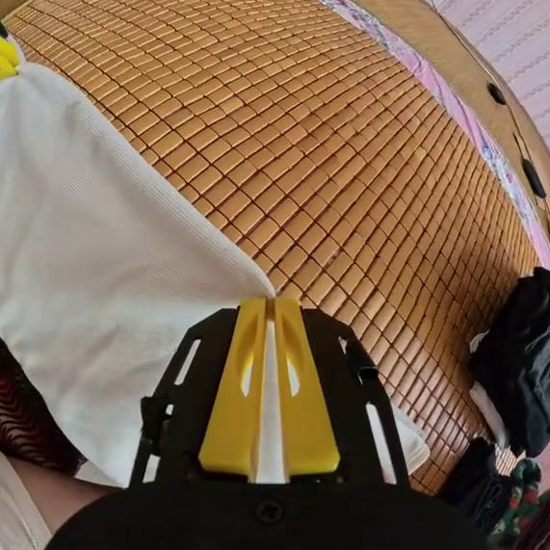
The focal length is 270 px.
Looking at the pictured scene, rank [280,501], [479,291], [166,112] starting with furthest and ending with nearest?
[479,291]
[166,112]
[280,501]

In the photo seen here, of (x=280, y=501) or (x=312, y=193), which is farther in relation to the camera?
(x=312, y=193)

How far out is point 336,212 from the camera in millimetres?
372

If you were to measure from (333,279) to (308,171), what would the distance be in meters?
0.158

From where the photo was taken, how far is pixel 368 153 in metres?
0.419

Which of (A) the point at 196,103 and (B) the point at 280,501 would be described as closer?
(B) the point at 280,501

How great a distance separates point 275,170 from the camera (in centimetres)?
35.7

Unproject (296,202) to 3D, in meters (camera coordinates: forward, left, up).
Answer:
(0.355, -0.028, 0.096)

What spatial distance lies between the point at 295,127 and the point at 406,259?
0.266 metres

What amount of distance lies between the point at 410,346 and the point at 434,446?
19.2 centimetres

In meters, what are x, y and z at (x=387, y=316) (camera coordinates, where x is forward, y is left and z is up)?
(0.363, -0.161, -0.057)

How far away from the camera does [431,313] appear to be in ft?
1.290

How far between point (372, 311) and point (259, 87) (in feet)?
1.275

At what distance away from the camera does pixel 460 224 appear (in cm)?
46.6

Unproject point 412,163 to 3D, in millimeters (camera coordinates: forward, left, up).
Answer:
(451, -256, 213)

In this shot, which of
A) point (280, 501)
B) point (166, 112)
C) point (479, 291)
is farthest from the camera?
point (479, 291)

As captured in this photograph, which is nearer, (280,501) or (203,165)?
(280,501)

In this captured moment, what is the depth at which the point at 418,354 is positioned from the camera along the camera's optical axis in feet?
1.211

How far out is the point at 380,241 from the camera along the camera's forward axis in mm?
387

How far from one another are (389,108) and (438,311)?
0.406 m

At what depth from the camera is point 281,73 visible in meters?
0.405

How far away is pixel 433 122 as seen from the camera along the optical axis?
20.42 inches

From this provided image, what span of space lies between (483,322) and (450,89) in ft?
2.232
